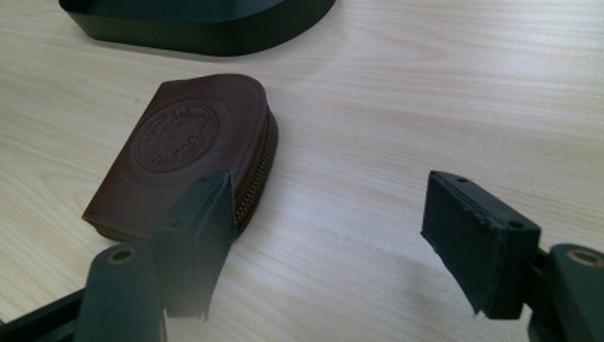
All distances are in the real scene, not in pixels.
The vector from pixel (560, 232) to pixel (158, 56) has a length of 29.4 cm.
Of pixel (221, 37) and pixel (487, 161), the lower depth value goes to pixel (487, 161).
The camera sees pixel (234, 297) at a depth of 14.3 cm.
Seen from the camera, pixel (158, 56) lies at a depth of 26.3 cm.
Out of pixel (101, 107) and pixel (278, 193), closest to the camera is pixel (278, 193).
The camera is separated from pixel (560, 232) by 12.8 cm.
